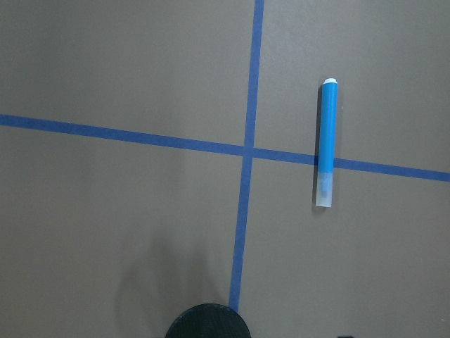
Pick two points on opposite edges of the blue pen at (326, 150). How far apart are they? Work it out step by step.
True size ≈ 13.2 cm
Edge pixels: (323, 206), (330, 78)
Size in pixels = √((330 - 323)² + (206 - 78)²) = 128 px
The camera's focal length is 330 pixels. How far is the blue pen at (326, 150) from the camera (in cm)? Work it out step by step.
Distance = focal length × true size / size in pixels = 330 × 13.2 / 128 = 34.0 cm
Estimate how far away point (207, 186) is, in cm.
31.9
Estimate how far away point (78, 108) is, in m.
0.307
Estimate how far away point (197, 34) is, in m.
0.332
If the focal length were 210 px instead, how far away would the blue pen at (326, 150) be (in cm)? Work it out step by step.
Distance = focal length × true size / size in pixels = 210 × 13.2 / 128 = 21.7 cm
